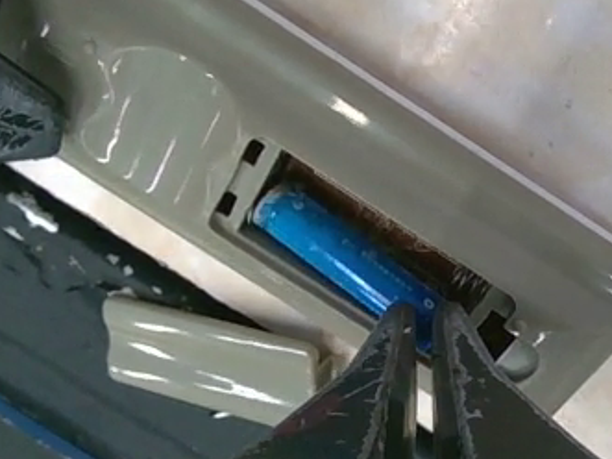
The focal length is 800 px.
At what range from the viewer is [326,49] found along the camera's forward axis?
0.15 meters

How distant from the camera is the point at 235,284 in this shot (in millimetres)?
190

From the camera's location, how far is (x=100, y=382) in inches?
8.52

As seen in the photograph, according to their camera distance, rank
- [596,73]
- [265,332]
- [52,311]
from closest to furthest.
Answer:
[596,73] → [265,332] → [52,311]

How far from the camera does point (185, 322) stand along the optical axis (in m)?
0.19

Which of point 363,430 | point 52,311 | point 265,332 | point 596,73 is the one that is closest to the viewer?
point 363,430

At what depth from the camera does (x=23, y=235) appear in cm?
20.4

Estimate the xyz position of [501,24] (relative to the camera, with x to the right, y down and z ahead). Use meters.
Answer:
(0.036, -0.037, 0.140)

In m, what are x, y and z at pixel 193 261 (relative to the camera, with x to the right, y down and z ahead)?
(-0.025, 0.007, 0.191)

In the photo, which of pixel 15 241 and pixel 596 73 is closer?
pixel 596 73

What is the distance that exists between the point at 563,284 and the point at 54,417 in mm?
147

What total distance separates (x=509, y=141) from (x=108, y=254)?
3.94 inches

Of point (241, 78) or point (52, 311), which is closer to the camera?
point (241, 78)

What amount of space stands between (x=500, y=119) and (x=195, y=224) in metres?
0.06

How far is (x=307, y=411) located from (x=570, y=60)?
0.270 feet

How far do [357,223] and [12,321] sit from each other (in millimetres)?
108

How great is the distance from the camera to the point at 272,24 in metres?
0.14

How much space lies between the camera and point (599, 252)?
0.14 meters

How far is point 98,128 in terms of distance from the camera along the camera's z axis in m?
0.15

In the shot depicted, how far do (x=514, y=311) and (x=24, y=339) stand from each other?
0.13 meters

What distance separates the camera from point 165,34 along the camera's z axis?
0.477 ft

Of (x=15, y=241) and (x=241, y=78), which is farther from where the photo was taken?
(x=15, y=241)

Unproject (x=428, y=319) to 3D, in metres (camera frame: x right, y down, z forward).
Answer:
(0.023, 0.017, 0.148)
